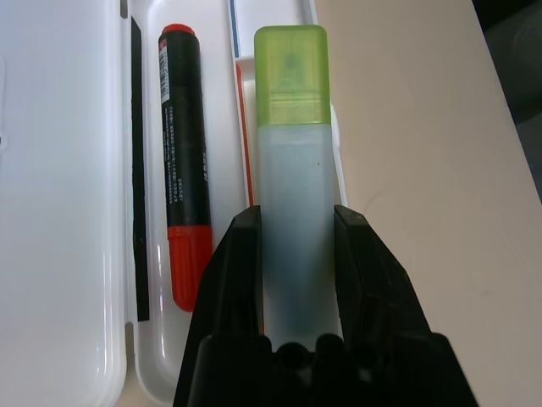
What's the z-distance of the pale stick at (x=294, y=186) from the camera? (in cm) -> 10.7 cm
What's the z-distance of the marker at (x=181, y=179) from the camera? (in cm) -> 13.4 cm
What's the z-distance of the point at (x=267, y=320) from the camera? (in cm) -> 11.2 cm
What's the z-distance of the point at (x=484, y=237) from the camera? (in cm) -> 13.4 cm
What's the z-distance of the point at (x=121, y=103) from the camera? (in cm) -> 14.7 cm
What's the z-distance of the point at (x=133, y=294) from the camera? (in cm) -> 12.8 cm
